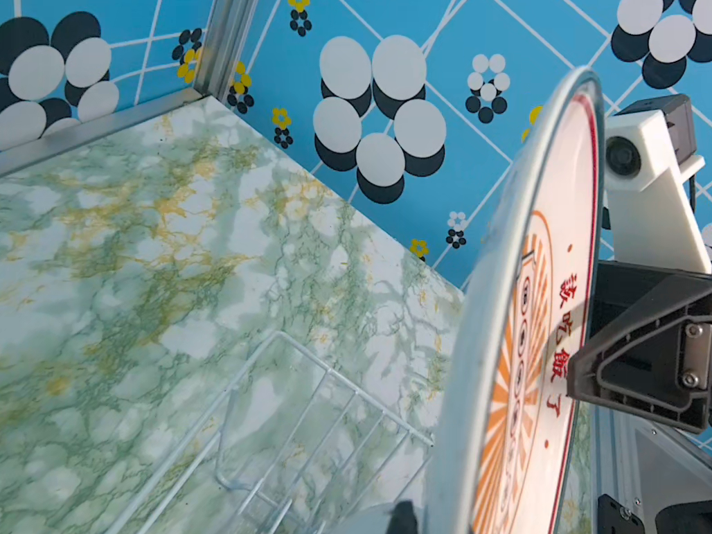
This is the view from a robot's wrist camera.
Q1. For point <384, 314> and point <197, 280>, whose distance to the camera is larger?
[A] point <197, 280>
[B] point <384, 314>
A1. B

Q2. what depth is point <154, 294> at
[A] 8.0 centimetres
[B] 47.1 centimetres
[C] 26.1 centimetres
[D] 14.5 centimetres
A2. B

Q3. Depth-wise, how much farther is point <48, 5> than point <200, 528>?
[A] 18.0 centimetres
[B] 5.0 centimetres
[C] 9.5 centimetres
A3. C

